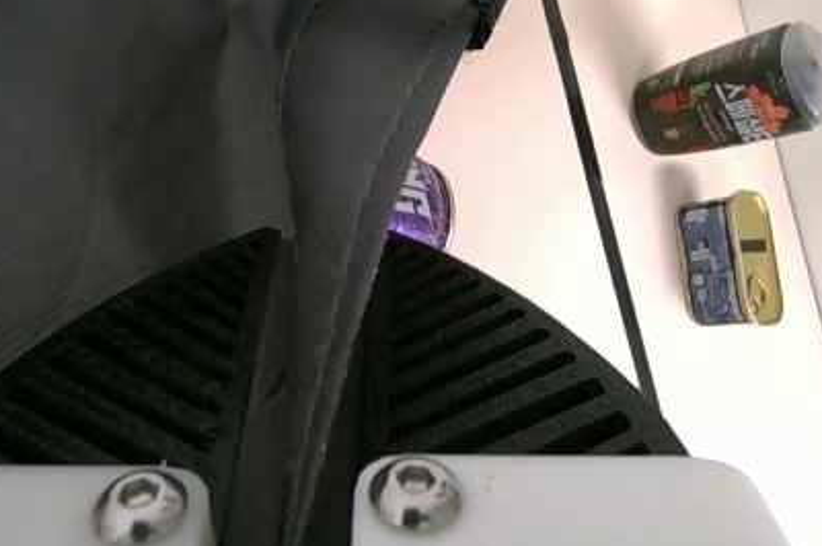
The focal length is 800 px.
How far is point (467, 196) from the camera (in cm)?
46.9
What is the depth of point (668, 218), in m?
0.600
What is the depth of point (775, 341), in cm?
66.9
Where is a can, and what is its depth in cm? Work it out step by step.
Location: (724, 237)
Opposite edges: (720, 200), (737, 322)
Span in pixels = sqrt((737 - 720)^2 + (322 - 200)^2) = 123 px
Physical span: about 8.7 cm
Distance = focal length * physical span / span in pixels = 800 * 8.7 / 123 = 56.6 cm
